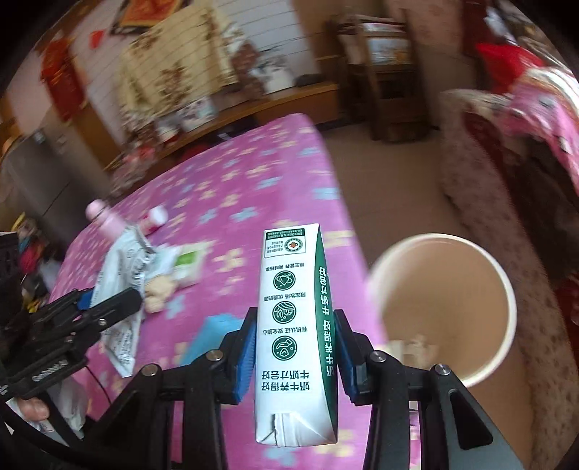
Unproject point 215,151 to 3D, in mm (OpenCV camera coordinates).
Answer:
(-268, -356, 672)

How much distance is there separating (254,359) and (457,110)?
0.821 m

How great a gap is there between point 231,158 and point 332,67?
4.362ft

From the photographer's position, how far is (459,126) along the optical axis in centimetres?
49.0

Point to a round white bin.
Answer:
[470, 376]

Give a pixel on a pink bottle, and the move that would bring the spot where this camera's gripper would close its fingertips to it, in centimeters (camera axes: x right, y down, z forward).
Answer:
(105, 222), offset (-46.3, -11.6, 26.9)

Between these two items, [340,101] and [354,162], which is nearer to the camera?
[354,162]

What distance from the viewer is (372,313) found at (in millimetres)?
224

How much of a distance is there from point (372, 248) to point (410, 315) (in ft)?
1.172

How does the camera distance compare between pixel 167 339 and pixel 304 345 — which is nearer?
pixel 304 345

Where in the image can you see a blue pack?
(214, 329)

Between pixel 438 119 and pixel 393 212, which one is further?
pixel 438 119

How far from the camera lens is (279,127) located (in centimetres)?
62.2

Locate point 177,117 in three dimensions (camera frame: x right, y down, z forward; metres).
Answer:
(-0.867, -1.028, 1.265)

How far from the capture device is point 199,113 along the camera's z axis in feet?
4.125

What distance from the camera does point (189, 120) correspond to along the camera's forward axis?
49.95 inches

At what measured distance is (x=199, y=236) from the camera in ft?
1.286

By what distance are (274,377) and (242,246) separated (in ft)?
0.907

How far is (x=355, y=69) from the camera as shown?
98.9cm

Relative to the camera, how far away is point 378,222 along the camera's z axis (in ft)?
2.815
